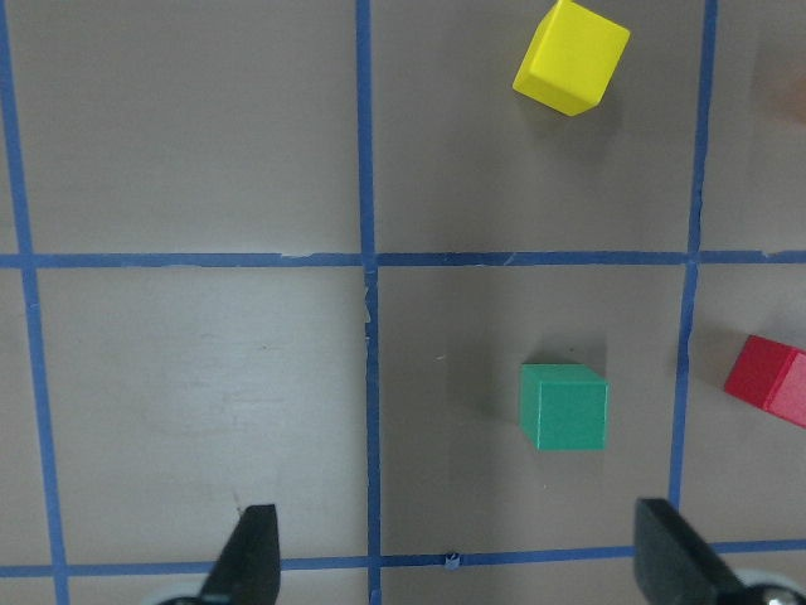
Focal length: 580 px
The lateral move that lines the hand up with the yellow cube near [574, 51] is 90 mm right.
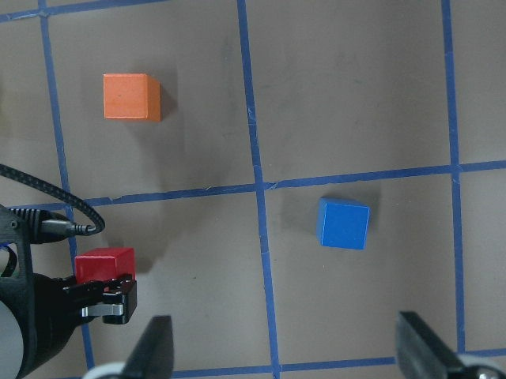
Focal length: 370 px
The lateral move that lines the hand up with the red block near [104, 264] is 172 mm left.
